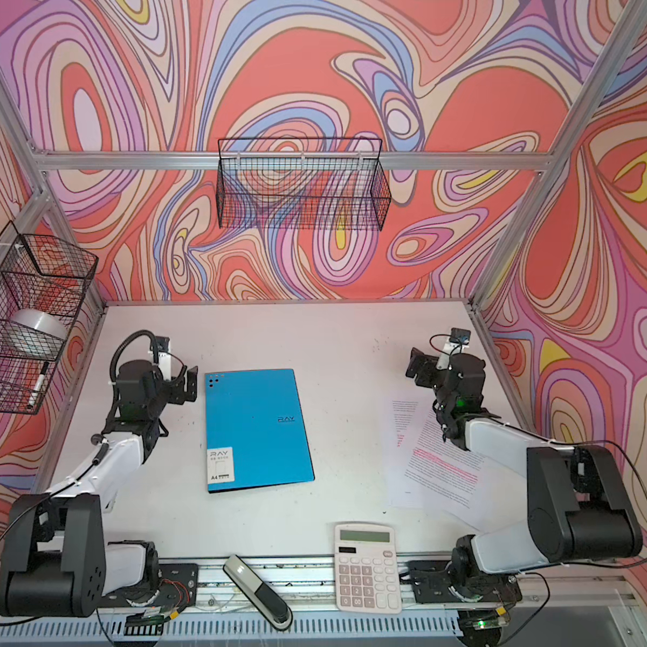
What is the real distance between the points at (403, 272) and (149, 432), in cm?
89.1
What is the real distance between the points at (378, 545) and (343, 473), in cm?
16.6
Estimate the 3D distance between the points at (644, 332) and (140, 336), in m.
0.893
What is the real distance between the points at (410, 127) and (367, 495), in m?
0.833
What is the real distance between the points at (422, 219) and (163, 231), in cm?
71.0
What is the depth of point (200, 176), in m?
0.979
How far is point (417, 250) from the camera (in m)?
1.159
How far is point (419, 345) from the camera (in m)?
1.135
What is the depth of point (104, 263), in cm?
115.8
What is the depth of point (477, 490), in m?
0.868
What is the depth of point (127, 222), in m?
1.064
